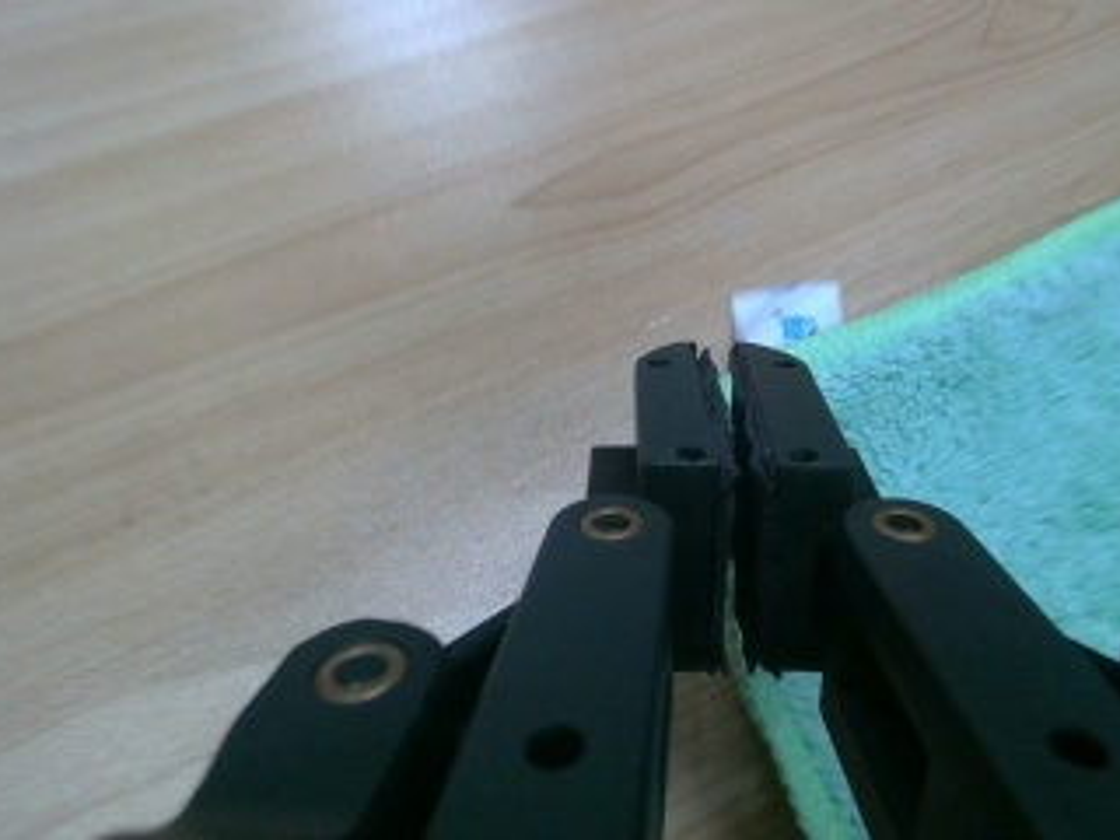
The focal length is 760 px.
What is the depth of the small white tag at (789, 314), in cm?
15.6
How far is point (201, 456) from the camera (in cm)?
12.3
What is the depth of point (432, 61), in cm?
16.6
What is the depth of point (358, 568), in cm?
11.8
